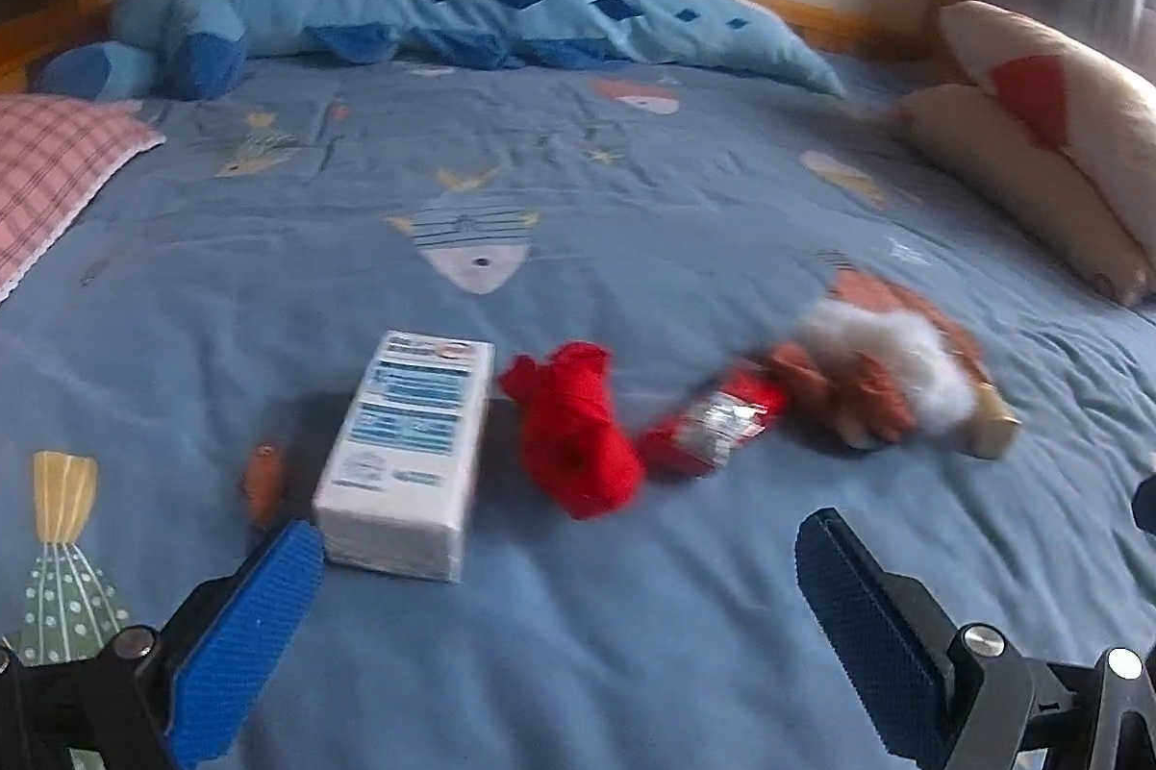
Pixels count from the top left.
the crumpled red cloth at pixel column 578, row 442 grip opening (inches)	1.7
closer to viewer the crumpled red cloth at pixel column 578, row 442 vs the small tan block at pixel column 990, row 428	crumpled red cloth
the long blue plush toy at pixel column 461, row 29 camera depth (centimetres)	86.8
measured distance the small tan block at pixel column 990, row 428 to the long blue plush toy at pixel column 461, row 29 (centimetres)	92.6
